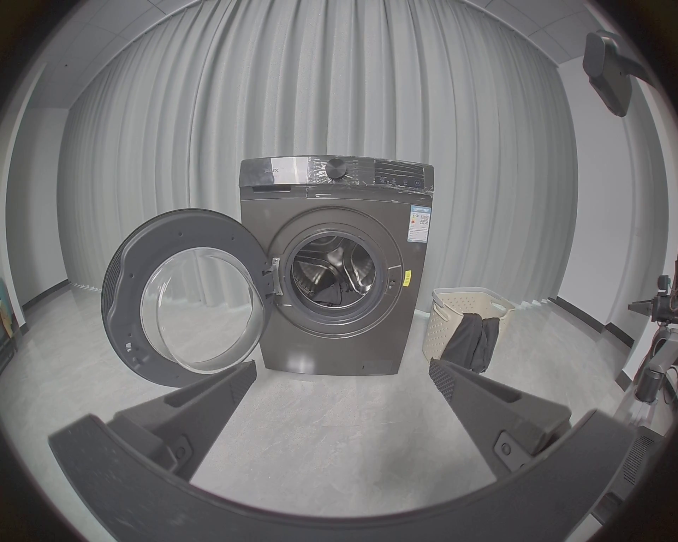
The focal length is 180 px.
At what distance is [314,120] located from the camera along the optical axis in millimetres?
816

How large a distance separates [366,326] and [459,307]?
1.919 ft

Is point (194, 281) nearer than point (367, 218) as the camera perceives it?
No

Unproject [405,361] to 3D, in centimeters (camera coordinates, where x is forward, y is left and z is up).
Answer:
(82.6, -33.4, -45.5)

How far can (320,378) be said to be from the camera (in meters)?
0.732

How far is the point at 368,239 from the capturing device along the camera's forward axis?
0.546 meters

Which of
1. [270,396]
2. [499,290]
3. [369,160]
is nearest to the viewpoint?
[369,160]

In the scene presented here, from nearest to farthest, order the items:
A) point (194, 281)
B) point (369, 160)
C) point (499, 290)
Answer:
point (369, 160)
point (194, 281)
point (499, 290)

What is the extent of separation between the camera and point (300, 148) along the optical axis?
89.9cm

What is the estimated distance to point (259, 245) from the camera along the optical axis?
1.584 ft

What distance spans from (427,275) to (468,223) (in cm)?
44.5

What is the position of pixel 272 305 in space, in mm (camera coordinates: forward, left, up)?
(563, 215, -113)

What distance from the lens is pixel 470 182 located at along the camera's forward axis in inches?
37.26

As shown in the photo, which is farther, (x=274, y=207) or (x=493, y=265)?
(x=493, y=265)

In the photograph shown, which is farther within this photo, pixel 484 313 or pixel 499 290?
pixel 499 290

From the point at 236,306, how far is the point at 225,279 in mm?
207

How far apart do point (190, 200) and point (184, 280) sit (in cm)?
52.7

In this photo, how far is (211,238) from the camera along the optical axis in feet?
1.200

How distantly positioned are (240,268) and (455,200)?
127.1 centimetres

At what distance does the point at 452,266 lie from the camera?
1.151m

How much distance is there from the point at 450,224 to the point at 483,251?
0.346 meters

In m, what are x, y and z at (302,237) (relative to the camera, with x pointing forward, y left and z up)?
(0.546, 0.111, 0.102)

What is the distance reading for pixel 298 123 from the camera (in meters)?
0.857
